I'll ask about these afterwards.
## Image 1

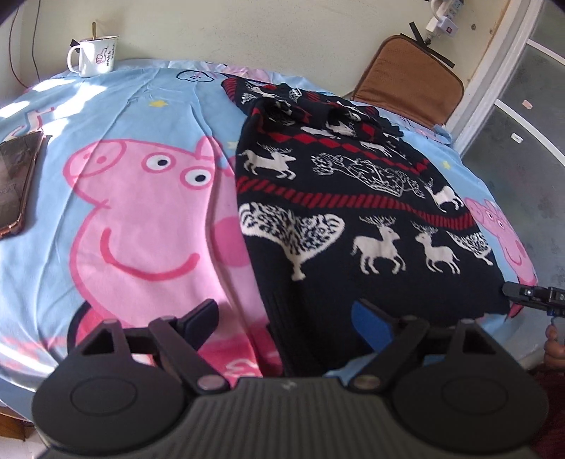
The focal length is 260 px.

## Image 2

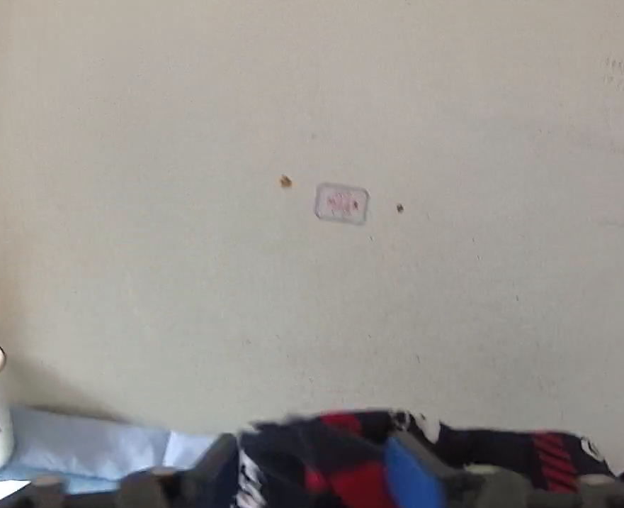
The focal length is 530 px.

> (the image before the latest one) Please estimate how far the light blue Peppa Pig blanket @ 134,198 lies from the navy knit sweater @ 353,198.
7.9 inches
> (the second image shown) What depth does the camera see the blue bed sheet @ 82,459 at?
14.2 inches
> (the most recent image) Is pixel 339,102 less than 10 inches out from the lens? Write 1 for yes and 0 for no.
0
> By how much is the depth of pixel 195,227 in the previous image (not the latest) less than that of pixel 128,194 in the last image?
6.7 inches
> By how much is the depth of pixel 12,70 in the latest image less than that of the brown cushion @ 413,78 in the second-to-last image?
9.0 inches
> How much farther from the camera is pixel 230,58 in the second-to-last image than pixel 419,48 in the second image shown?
6.6 inches
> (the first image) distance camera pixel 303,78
22.0 inches
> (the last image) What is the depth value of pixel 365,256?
14.3 inches
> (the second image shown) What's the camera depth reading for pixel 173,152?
13.8 inches
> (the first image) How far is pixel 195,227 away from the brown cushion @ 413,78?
28.3 inches
